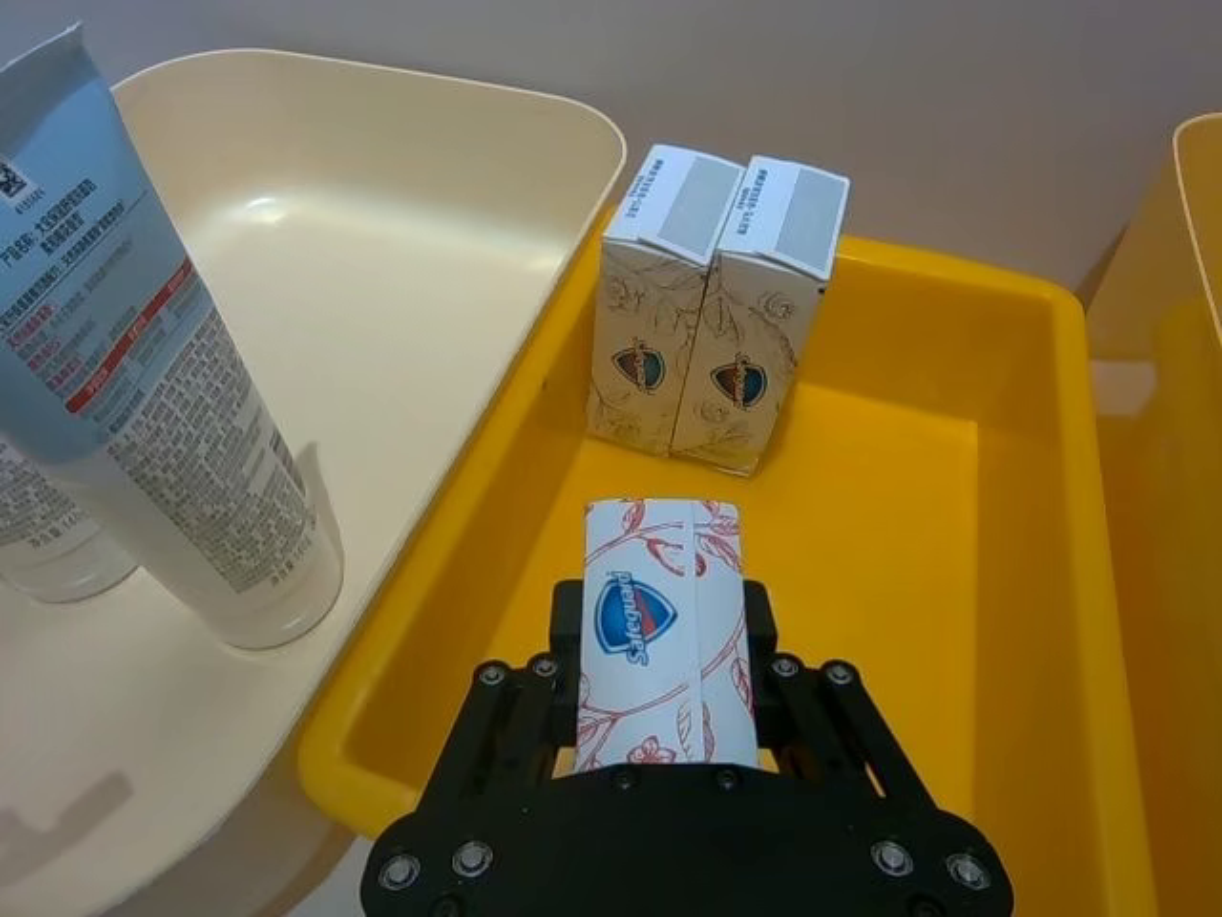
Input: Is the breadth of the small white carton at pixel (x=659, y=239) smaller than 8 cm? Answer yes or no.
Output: yes
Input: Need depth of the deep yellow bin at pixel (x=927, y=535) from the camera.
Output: 28.5 cm
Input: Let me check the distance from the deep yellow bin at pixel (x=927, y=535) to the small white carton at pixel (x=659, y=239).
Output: 15.3 cm
